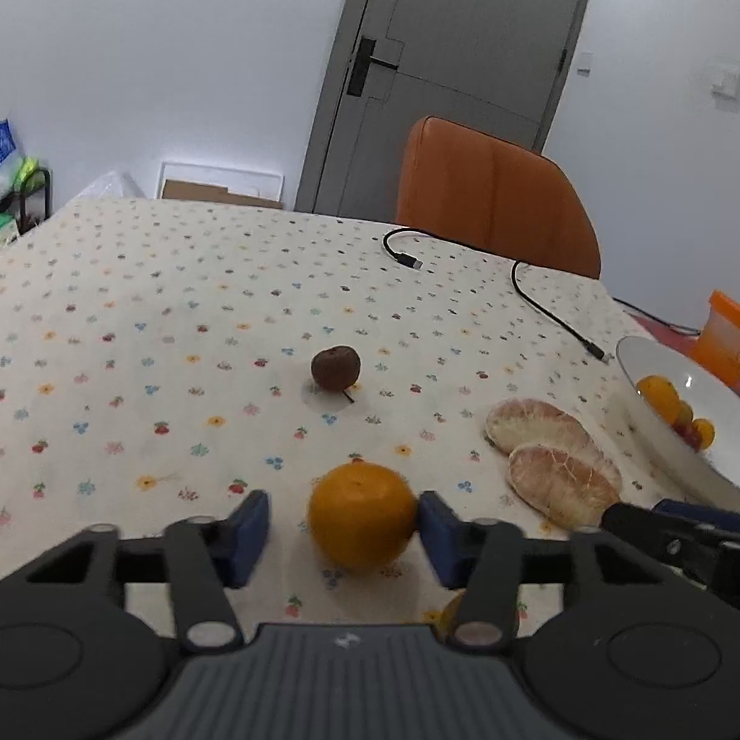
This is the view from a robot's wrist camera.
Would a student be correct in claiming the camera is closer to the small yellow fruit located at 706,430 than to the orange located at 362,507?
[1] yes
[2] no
2

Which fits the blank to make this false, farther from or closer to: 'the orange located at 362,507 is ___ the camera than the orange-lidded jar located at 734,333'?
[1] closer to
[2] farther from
2

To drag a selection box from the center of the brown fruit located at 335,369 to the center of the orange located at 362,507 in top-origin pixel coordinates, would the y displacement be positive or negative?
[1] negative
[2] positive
2

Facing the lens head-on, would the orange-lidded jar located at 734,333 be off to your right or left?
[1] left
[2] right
1

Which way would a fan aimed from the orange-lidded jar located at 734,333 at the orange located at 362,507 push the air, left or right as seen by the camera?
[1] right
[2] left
2

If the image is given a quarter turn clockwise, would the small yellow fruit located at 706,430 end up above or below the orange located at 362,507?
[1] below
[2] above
1

